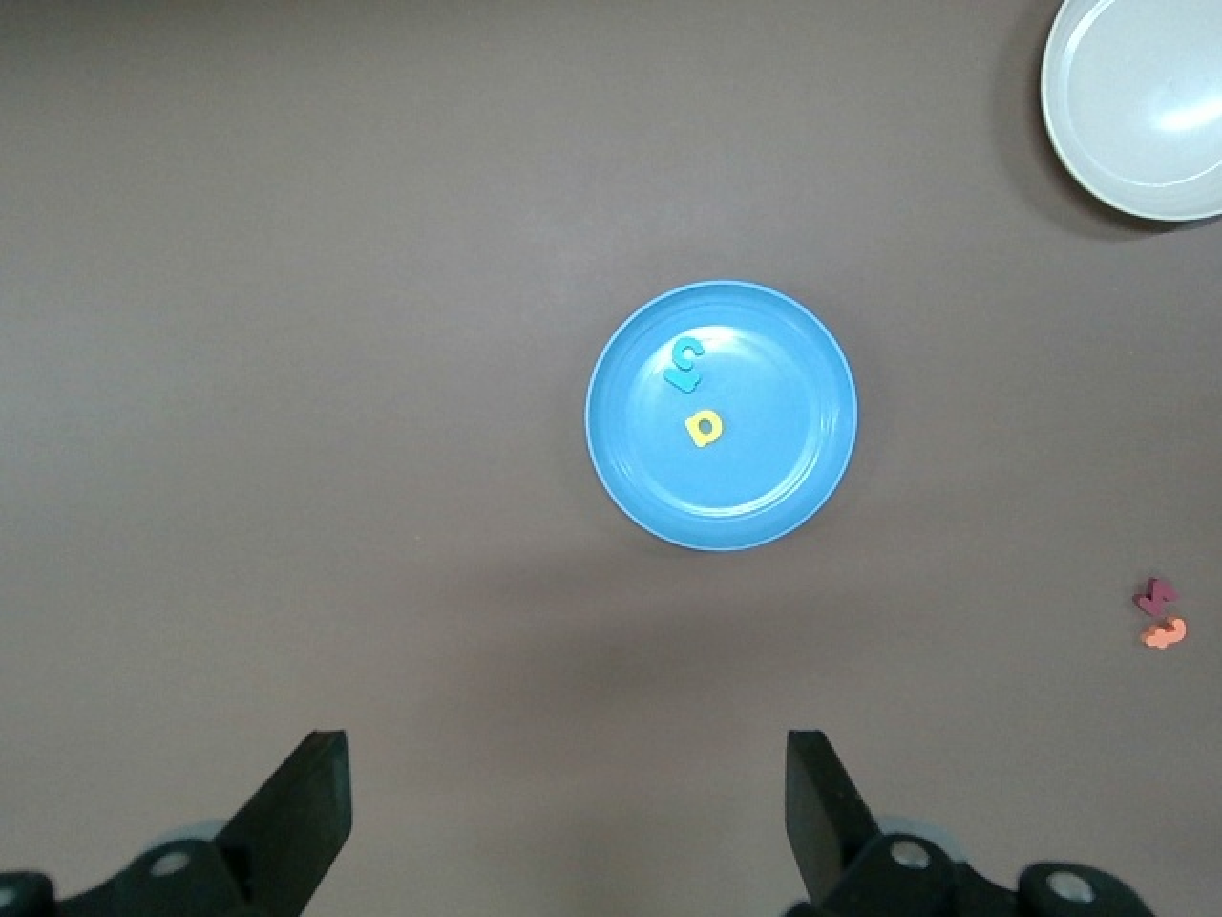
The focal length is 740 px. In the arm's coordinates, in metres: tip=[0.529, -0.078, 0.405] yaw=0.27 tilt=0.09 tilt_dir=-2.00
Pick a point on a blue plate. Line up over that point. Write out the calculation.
Blue plate: pixel (722, 396)
Going straight down, the gripper lands at: (633, 467)
Offset right in the picture ≈ 0.067 m
Offset up in the picture ≈ 0.052 m
Picture right, in the arm's axes = (cos(yaw), sin(yaw)) = (cos(0.27), sin(0.27)) = (0.964, 0.267)
Picture up, in the arm's axes = (-sin(yaw), cos(yaw)) = (-0.267, 0.964)
Move = offset right × picture right + offset up × picture up = 0.067 × (0.964, 0.267) + 0.052 × (-0.267, 0.964) = (0.051, 0.068) m
New position = tip + move = (0.529, -0.078) + (0.051, 0.068) = (0.580, -0.010) m
Length of the move = √(0.051² + 0.068²) = 0.085 m
Lined up already (within 0.02 m)? 0.085 ≥ 0.02, so no
